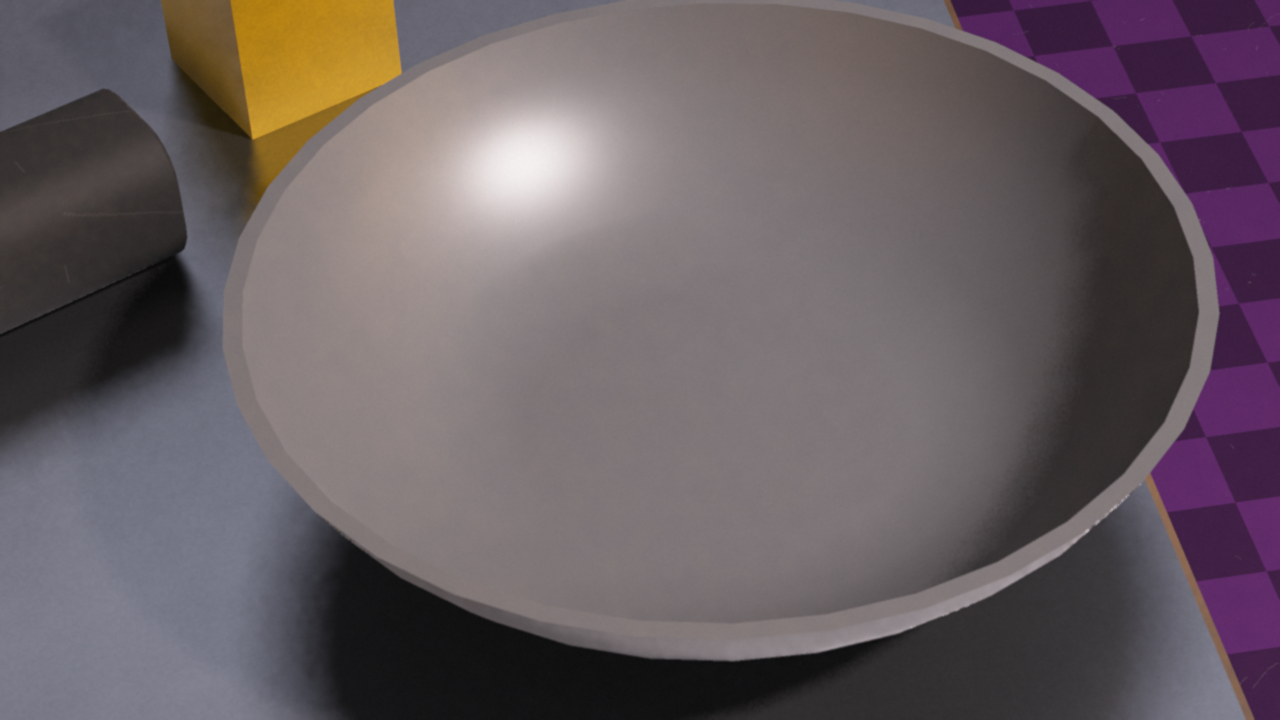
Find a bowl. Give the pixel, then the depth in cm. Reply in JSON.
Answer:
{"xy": [720, 323], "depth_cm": 47.9}

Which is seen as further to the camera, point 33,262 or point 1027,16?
point 1027,16

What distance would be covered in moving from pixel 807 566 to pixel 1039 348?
0.06 meters

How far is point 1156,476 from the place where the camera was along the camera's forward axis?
160.7cm

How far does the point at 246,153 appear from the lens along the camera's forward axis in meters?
0.53

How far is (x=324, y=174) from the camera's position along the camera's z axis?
18.47 inches

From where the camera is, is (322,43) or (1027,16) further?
(1027,16)

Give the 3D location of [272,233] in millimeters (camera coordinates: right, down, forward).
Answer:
(-59, -20, 456)

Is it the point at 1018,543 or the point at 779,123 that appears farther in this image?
the point at 779,123

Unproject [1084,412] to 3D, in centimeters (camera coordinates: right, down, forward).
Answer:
(6.9, 0.8, 44.5)

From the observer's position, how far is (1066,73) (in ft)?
6.21

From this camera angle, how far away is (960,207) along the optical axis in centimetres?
48.4

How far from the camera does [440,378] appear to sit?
0.47 meters

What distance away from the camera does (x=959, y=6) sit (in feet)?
6.42

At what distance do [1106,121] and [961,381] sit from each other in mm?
49

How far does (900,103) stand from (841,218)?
0.02 m

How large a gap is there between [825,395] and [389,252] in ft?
0.25

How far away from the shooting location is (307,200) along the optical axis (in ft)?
1.53
